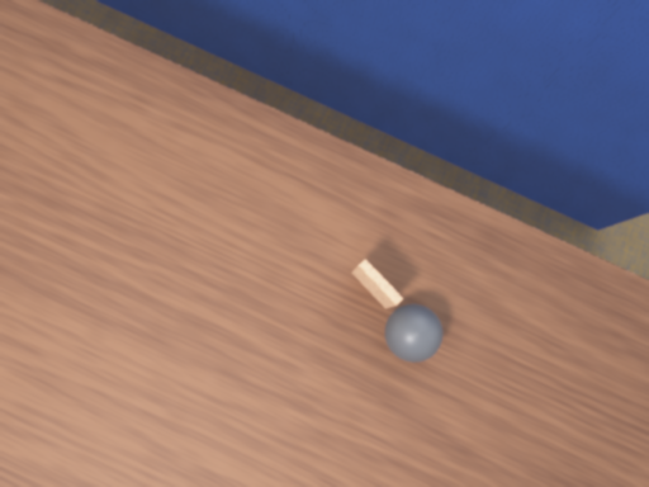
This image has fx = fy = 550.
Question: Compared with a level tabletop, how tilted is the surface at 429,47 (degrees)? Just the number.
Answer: 90

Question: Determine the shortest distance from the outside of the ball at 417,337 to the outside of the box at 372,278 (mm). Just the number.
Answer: 7

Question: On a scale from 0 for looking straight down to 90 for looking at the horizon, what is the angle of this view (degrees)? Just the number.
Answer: 10

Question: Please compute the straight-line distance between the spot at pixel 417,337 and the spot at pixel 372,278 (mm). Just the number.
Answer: 83

